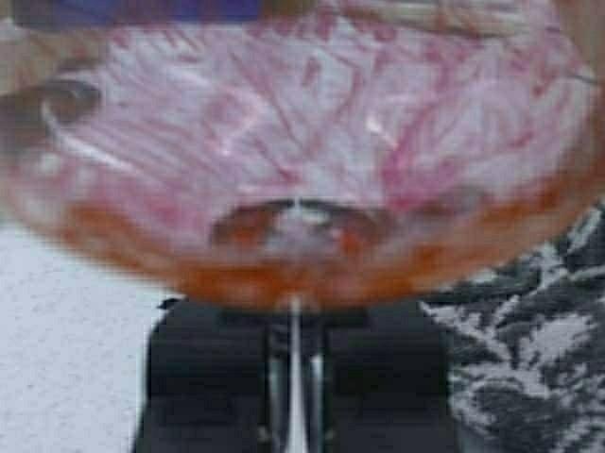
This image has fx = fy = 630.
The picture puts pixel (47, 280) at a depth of 28 cm.
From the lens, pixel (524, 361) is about 23 cm away.
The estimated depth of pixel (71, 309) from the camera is 26 cm.
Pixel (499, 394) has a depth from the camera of 22 cm.
